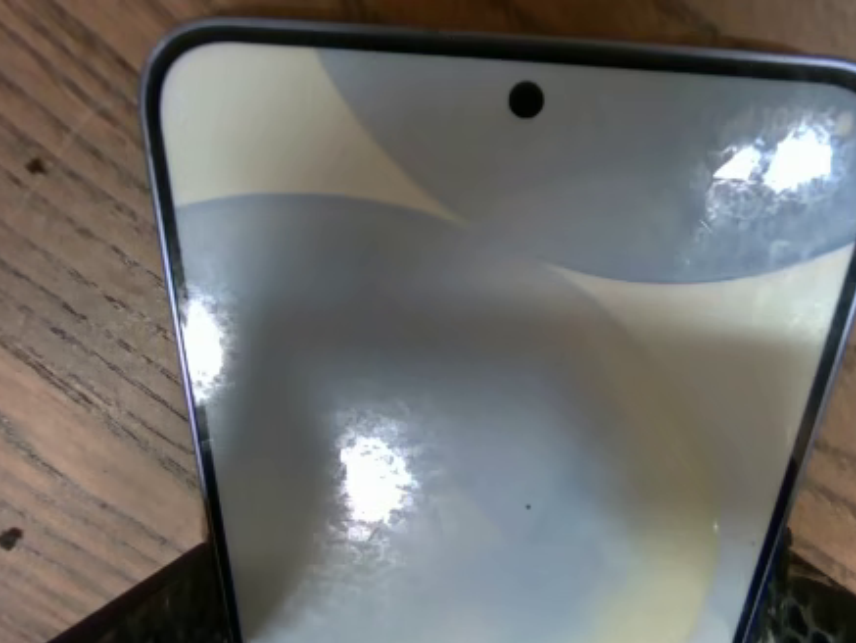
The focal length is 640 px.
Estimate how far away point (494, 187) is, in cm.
6.2
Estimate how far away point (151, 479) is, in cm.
8.9
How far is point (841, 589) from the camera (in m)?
0.079
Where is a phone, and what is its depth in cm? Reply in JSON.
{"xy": [522, 238], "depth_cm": 6.4}
